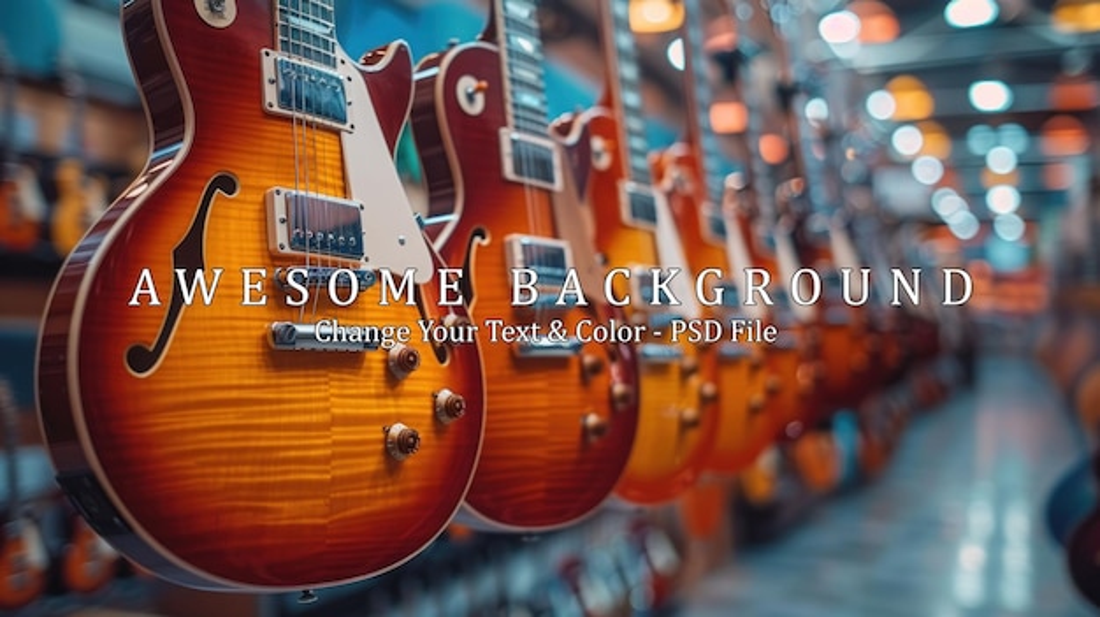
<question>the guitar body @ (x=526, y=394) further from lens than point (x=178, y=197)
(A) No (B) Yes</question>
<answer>(B) Yes</answer>
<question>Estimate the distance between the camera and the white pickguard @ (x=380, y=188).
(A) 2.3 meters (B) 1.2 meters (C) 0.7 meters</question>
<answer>(B) 1.2 meters</answer>
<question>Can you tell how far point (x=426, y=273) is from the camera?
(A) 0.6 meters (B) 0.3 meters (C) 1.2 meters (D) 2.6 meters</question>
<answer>(C) 1.2 meters</answer>
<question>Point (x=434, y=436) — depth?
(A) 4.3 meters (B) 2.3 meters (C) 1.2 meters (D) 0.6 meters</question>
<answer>(C) 1.2 meters</answer>
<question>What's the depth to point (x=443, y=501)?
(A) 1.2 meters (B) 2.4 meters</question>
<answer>(A) 1.2 meters</answer>
